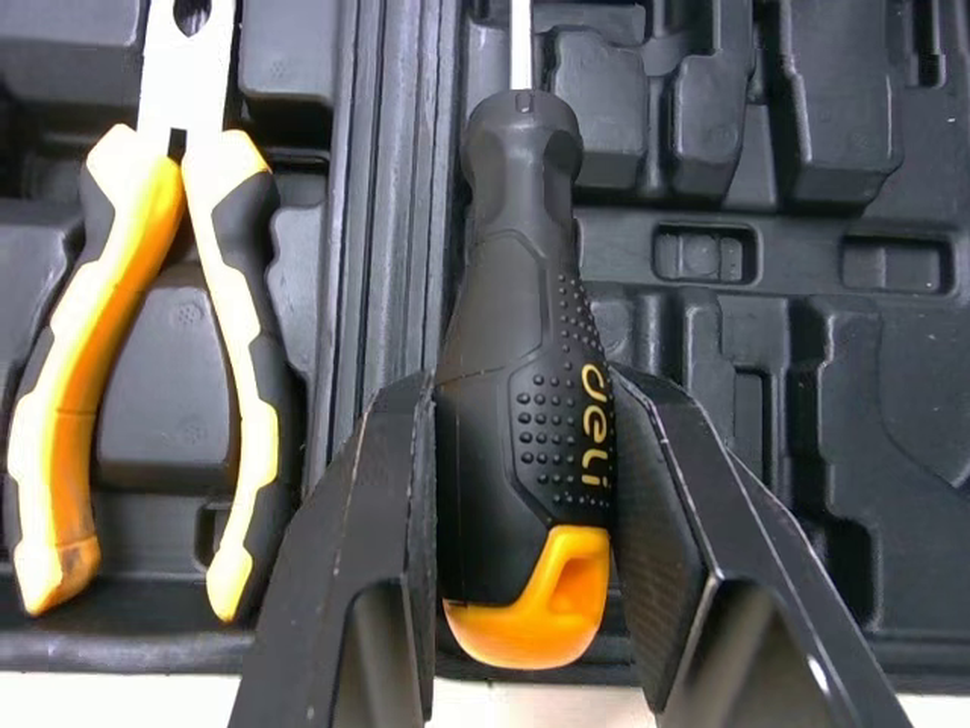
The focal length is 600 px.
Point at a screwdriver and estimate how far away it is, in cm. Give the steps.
Pixel: (516, 304)
Endpoints: (445, 336), (598, 333)
Apparent span = √((598 − 445)² + (336 − 333)²) = 153 px
Physical span ≈ 2.3 cm
Depth = focal length × physical span ÷ apparent span = 600 × 2.3 ÷ 153 = 9.0 cm
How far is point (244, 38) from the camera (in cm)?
12.4
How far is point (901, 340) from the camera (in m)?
0.132
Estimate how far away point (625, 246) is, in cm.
13.6
